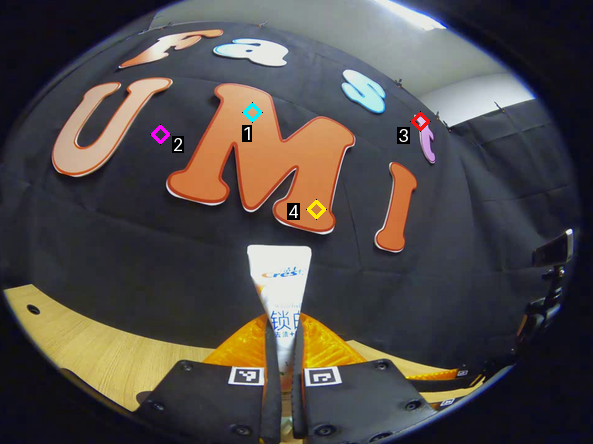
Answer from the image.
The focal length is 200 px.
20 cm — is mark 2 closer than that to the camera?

no

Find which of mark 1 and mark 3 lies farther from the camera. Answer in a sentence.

I think mark 3.

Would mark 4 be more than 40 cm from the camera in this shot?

yes

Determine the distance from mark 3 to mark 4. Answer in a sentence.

My estimate is 79.2 cm.

